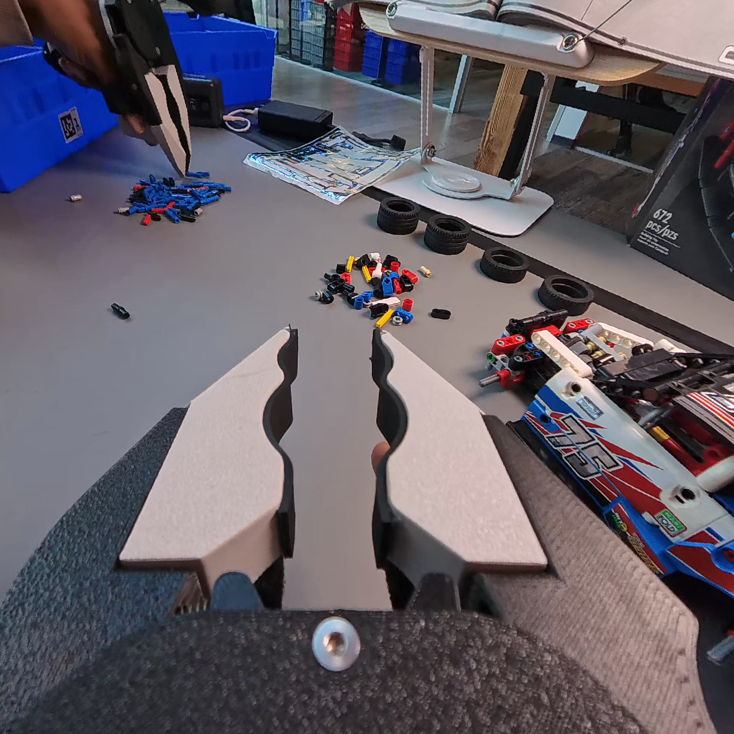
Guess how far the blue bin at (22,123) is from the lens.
37.0 cm.

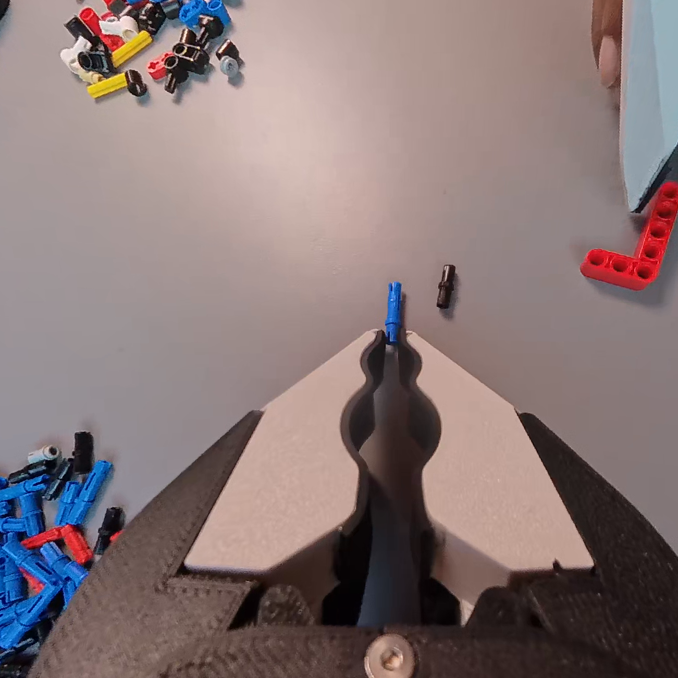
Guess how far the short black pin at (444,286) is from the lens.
15.1 cm.

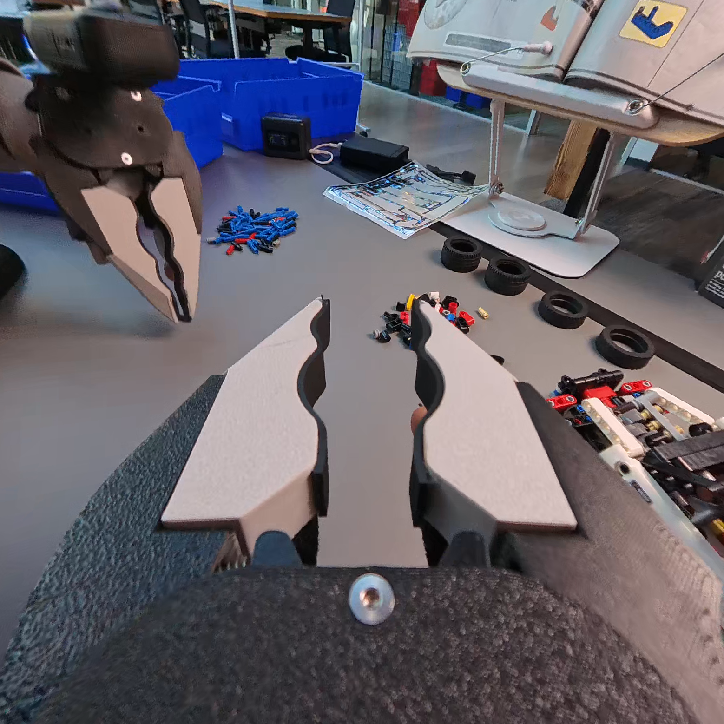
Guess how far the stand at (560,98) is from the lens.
33.6 cm.

